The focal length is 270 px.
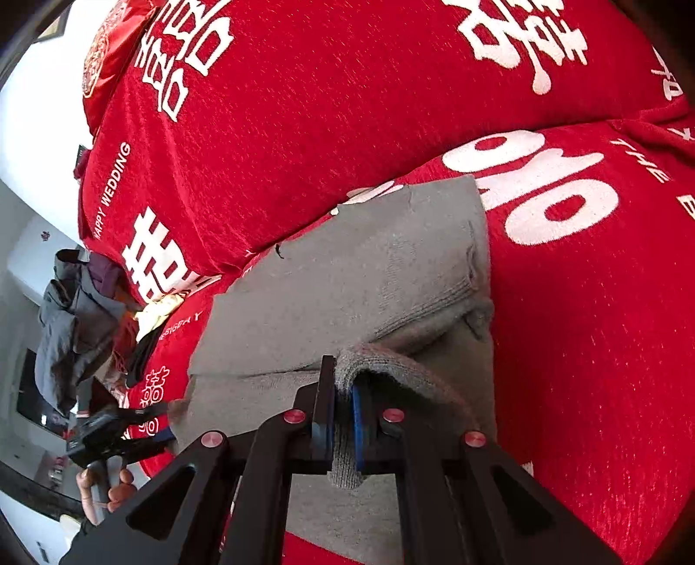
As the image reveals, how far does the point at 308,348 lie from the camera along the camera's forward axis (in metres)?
0.220

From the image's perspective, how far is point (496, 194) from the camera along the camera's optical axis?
0.671 ft

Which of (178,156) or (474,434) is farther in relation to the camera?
(178,156)

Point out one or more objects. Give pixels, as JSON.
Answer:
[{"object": "red sofa cushion", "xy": [587, 326]}]

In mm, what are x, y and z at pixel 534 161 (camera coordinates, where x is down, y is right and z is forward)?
(-139, 198, 196)

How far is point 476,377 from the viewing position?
12.5 cm

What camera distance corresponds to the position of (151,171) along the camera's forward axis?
16.45 inches

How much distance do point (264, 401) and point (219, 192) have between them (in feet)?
1.093

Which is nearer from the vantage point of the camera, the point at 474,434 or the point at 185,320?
the point at 474,434

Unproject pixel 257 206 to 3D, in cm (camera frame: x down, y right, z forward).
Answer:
(-13.9, -12.9, 38.6)

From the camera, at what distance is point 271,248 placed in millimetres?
469

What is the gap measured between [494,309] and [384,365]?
0.085m

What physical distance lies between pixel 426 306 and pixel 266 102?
12.02 inches

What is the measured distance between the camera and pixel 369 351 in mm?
101

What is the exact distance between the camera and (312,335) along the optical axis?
0.227m

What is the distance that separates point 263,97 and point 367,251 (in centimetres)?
24.0

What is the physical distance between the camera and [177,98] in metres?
0.279

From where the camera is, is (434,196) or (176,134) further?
(176,134)
